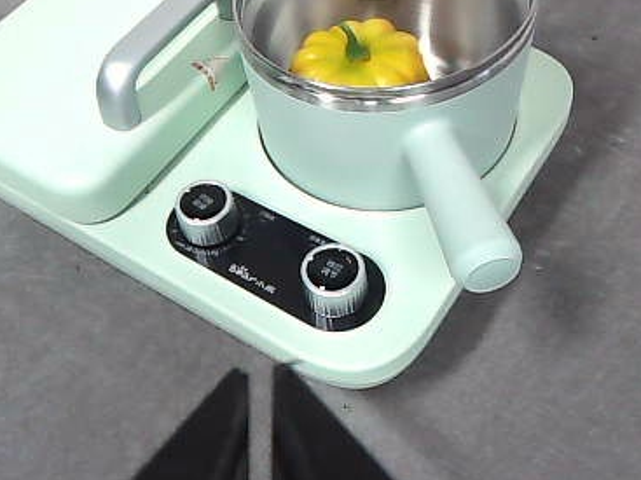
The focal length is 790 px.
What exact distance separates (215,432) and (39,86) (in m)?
0.426

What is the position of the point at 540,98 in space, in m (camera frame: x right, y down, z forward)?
(0.130, -0.084, 0.476)

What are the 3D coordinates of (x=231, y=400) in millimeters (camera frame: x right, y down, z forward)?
(-12, 22, 110)

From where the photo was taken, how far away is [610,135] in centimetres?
52.7

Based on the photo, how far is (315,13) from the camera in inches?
17.60

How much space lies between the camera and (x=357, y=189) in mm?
425

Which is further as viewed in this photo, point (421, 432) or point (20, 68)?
point (20, 68)

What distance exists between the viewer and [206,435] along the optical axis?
0.320 feet

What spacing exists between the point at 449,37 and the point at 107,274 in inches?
10.00

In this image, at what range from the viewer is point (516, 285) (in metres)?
0.469

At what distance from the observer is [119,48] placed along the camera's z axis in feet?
1.423

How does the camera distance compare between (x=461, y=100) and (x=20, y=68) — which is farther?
(x=20, y=68)

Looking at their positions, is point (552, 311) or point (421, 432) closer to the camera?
point (421, 432)

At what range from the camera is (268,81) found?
0.391 meters

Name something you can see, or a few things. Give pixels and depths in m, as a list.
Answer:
- pumpkin (358, 54): 0.434 m
- small steamer (358, 147): 0.395 m

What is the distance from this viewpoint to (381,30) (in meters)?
0.448

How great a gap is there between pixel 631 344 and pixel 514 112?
140 mm

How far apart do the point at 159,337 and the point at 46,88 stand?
0.169 meters
